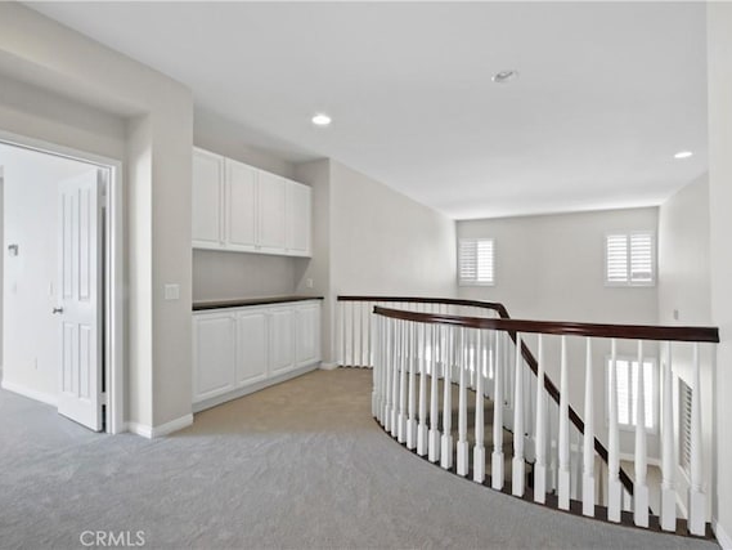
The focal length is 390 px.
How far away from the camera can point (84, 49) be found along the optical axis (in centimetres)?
248

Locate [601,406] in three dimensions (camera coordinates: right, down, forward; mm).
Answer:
(4652, 2592, 7648)

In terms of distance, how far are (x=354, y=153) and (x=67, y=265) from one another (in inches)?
125

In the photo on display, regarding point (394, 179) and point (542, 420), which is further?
point (394, 179)

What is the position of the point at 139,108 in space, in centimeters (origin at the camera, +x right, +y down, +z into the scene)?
(-166, -122, 285)

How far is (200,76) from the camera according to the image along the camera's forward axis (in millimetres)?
2993

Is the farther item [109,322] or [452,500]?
[109,322]

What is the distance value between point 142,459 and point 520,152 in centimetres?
477

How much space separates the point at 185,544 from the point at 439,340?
1.78 metres

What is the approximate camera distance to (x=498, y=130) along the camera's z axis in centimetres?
399

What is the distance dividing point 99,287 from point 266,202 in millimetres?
1936

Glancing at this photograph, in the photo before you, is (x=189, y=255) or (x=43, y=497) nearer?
(x=43, y=497)

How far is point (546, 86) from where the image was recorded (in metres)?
3.08

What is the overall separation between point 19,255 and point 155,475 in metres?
3.24

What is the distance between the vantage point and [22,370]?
3.99 m

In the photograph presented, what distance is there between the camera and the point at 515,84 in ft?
10.0

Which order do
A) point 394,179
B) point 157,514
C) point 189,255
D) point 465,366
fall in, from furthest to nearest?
point 394,179
point 189,255
point 465,366
point 157,514

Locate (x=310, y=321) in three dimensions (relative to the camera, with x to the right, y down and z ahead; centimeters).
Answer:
(-69, 58, 487)

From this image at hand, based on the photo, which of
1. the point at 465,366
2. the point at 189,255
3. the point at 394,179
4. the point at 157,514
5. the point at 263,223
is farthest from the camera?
the point at 394,179

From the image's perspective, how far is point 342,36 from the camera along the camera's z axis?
8.14ft

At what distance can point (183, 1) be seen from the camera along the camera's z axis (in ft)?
7.13

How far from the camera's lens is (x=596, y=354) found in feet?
25.8

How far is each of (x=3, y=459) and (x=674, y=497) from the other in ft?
13.0
